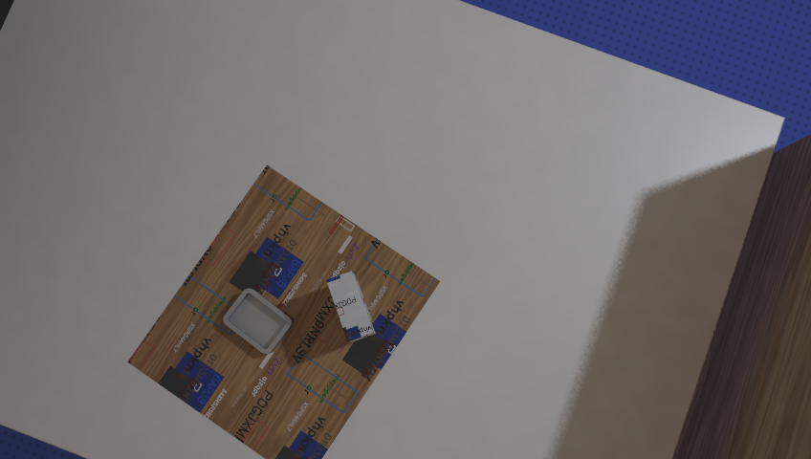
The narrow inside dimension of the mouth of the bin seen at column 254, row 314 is 45 millimeters.
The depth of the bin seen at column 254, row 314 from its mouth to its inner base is 15 millimeters.
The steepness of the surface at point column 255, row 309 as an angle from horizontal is 0 deg.
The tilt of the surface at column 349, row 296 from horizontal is 0 deg.
